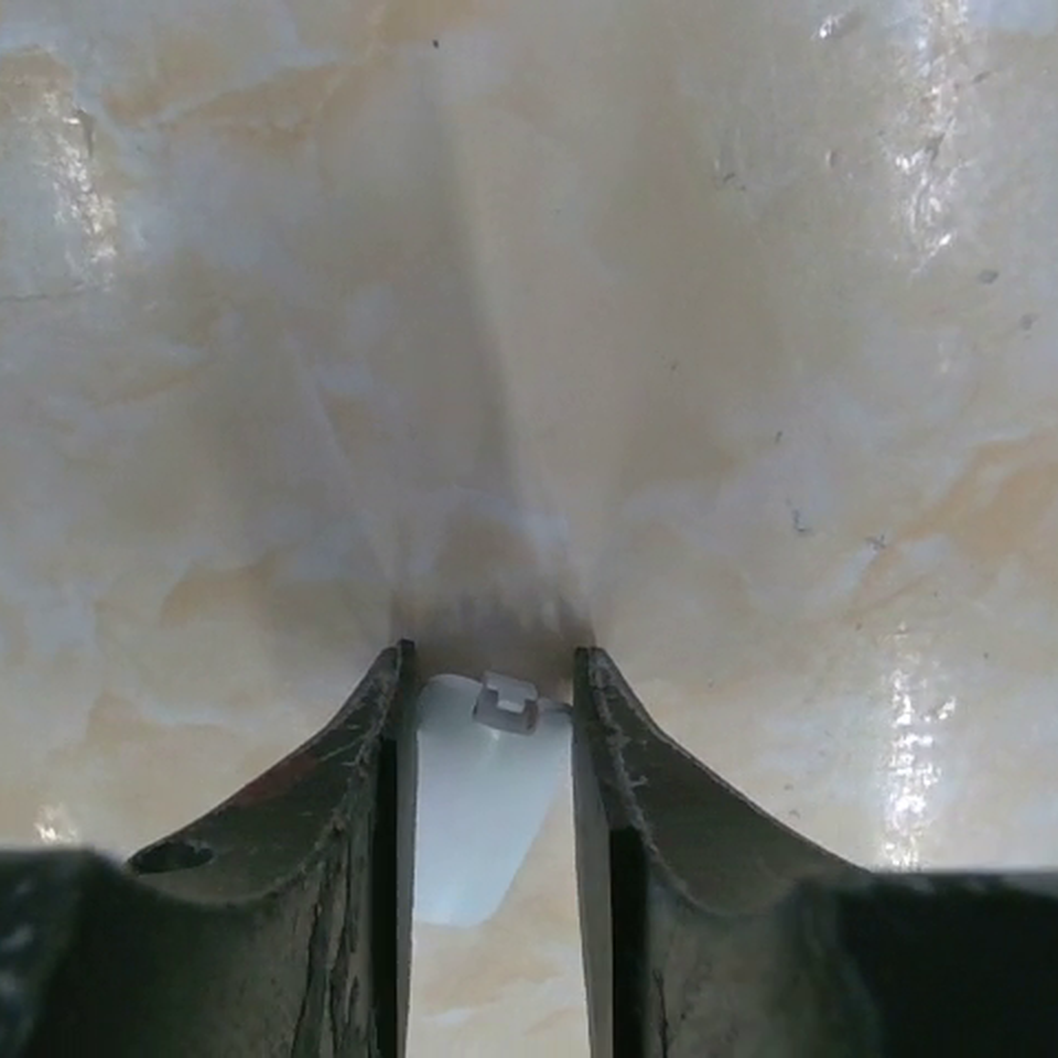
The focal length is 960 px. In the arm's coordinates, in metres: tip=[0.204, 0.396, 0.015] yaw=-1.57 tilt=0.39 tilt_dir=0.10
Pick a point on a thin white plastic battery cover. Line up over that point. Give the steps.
Thin white plastic battery cover: at (490, 772)
Going straight down, the gripper lands at: (502, 663)
Gap right in the image ≈ -0.001 m
Gap up in the image ≈ -0.020 m
Image right, in the arm's axes = (cos(yaw), sin(yaw)) = (cos(-1.57), sin(-1.57)) = (0.001, -1.000)
Image up, in the arm's axes = (-sin(yaw), cos(yaw)) = (1.000, 0.001)
Move = gap right · image right + gap up · image up = -0.001 · (0.001, -1.000) + (-0.020) · (1.000, 0.001) = (-0.020, 0.001) m
Goal = tip + move = (0.204, 0.396) + (-0.020, 0.001) = (0.184, 0.397) m
Length of the move = √((-0.020)² + 0.001²) = 0.02002 m
Lined up to begin with (within 0.02 m)? 0.02002 ≥ 0.02, so no
